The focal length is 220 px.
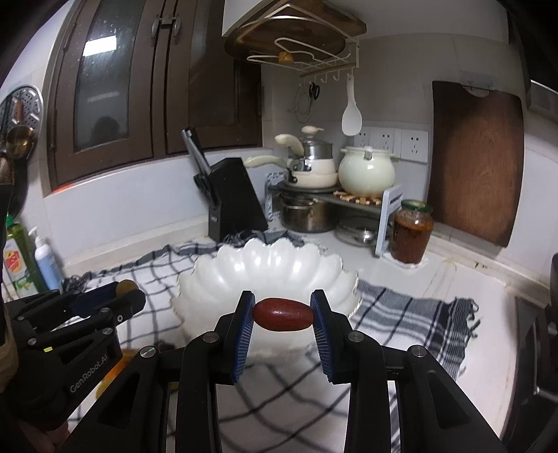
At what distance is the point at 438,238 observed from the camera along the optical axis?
1.649ft

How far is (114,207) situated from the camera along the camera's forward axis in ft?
1.501

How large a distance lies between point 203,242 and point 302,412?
1.727 ft

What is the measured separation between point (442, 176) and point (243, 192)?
54.3 centimetres

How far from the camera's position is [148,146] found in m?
0.516

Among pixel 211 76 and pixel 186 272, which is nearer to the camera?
pixel 186 272

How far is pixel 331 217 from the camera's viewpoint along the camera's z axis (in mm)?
646

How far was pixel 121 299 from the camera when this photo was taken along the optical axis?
11.9 centimetres

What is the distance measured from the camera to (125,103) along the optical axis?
1.363ft

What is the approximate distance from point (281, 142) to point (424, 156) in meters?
0.394

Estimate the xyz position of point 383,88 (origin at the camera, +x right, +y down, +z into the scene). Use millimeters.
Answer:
(309, -460, 481)

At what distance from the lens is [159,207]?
0.549 metres

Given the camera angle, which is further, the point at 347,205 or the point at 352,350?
the point at 347,205

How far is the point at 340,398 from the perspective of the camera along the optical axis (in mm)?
199

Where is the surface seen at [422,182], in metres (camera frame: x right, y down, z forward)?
(0.399, -0.164, 0.502)

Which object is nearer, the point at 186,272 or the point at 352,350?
the point at 352,350

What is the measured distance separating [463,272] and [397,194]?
27.9cm

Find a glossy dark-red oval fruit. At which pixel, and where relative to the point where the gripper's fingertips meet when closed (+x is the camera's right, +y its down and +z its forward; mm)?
(283, 314), offset (0, 2, -23)
